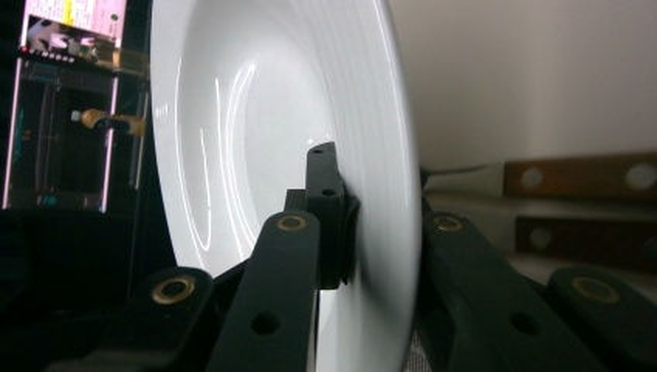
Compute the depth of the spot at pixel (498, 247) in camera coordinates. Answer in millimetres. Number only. 125
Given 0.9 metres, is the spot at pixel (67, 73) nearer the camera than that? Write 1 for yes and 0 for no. 0
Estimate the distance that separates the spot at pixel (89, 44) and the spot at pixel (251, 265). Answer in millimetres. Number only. 1495
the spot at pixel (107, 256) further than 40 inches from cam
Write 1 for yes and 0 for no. 1
